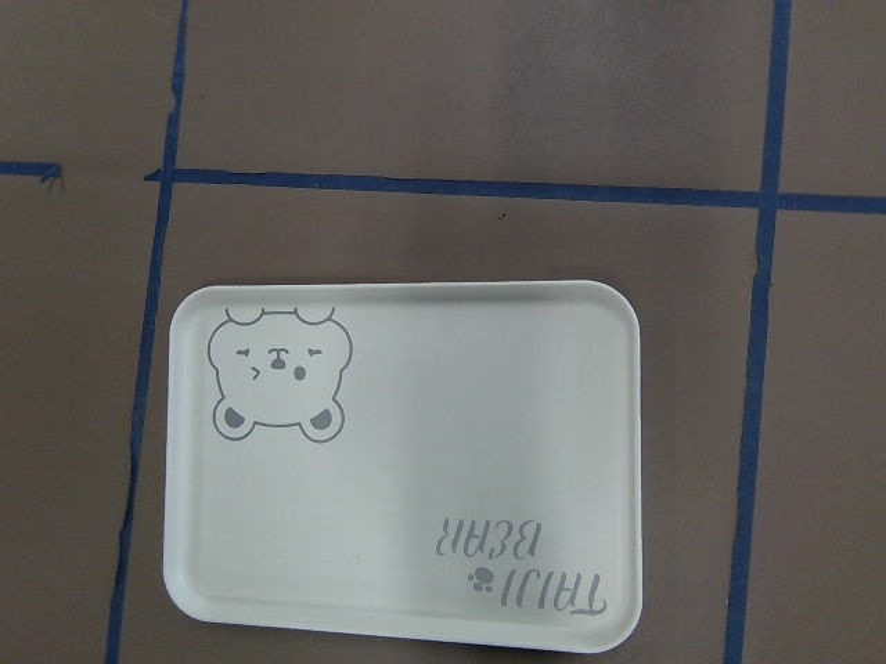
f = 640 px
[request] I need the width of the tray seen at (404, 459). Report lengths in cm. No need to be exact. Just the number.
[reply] 31
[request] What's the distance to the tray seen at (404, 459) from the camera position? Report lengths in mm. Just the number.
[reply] 416
